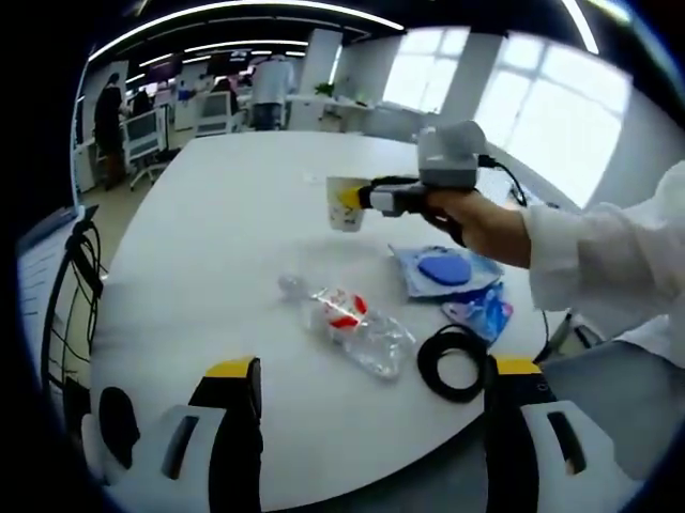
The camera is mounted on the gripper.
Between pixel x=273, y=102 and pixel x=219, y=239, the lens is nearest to pixel x=219, y=239.
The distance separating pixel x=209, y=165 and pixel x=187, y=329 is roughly 54.7cm.
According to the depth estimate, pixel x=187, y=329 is 20.9cm from the camera.
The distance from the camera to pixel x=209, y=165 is 51.6cm.
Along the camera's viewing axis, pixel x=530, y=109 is 155.9cm out.
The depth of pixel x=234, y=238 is 33.9cm.
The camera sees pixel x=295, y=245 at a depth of 36.2cm.
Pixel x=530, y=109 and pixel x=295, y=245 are 284.2cm apart.
